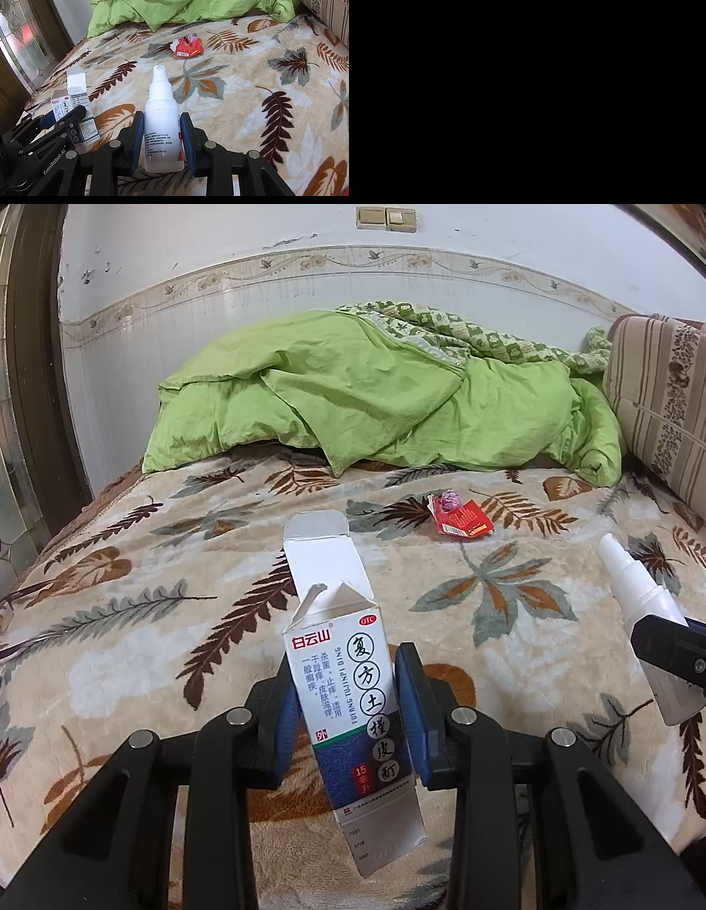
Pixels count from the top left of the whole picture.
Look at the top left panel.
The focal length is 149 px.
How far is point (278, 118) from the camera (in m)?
0.168
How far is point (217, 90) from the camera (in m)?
0.265
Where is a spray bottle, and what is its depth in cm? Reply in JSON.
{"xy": [161, 122], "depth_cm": 10.8}
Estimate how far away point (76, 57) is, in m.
0.634
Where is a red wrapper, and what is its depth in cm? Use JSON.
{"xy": [187, 47], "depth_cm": 41.2}
